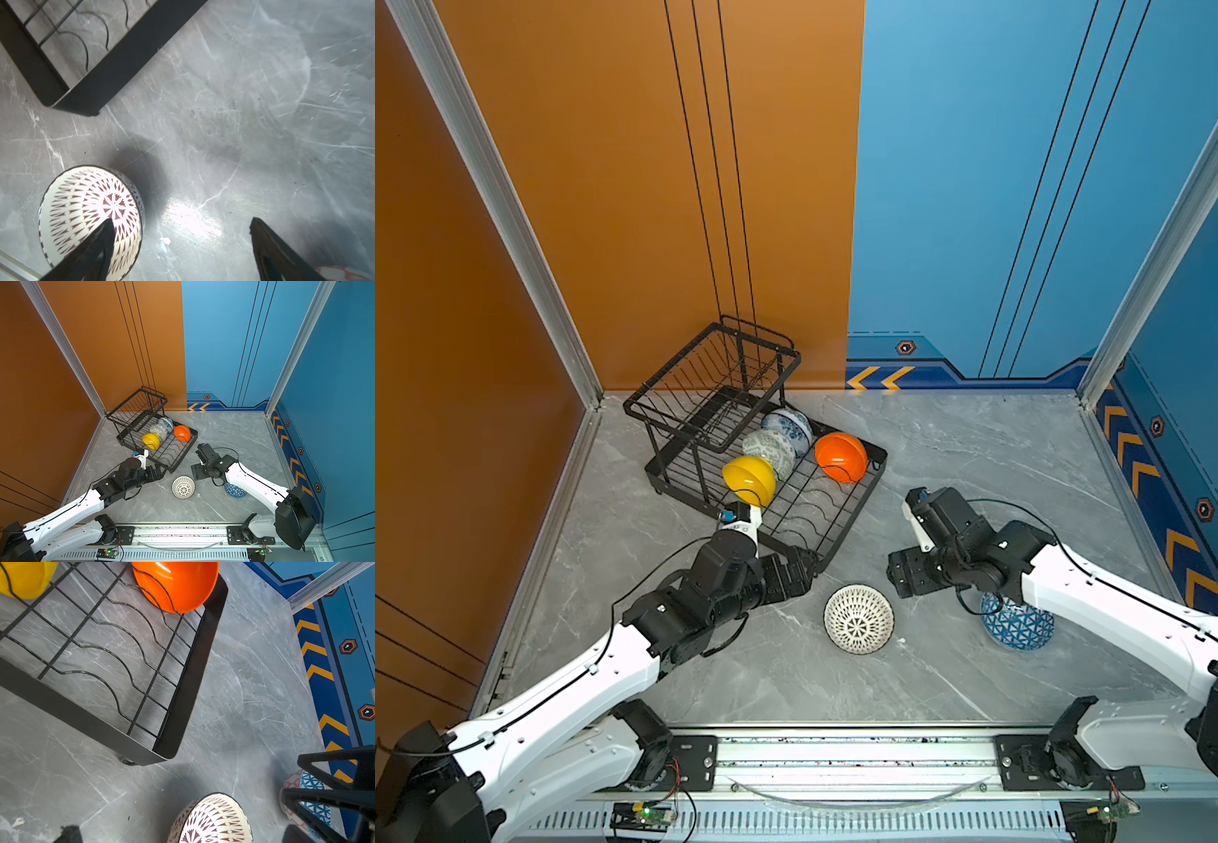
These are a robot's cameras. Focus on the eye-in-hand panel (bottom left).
Measured along the approach axis, the fingertips are short of the orange bowl at (178,569) by twenty-eight centimetres.
Aligning the fingers with the orange bowl at (178,569), as seen in the wrist camera, takes a vertical move of thirteen centimetres up.
